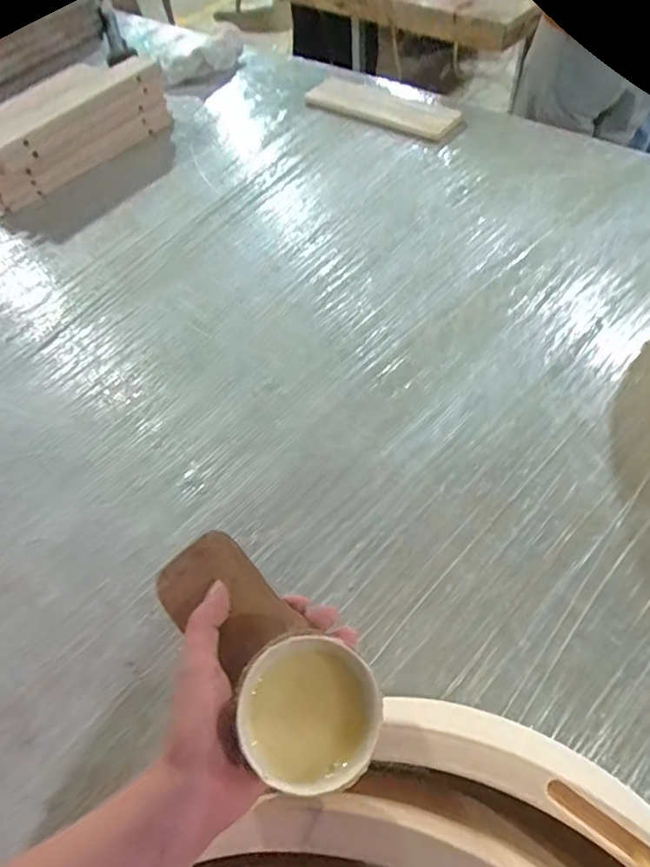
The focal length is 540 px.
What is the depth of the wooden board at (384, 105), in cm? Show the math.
Edge pixels: (313, 87), (456, 130)
Physical size ≈ 26.9 cm
Size in pixels = √((456 − 313)² + (130 − 87)²) = 149 px
Depth = focal length × physical size ÷ size in pixels = 540 × 26.9 ÷ 149 = 97.5 cm
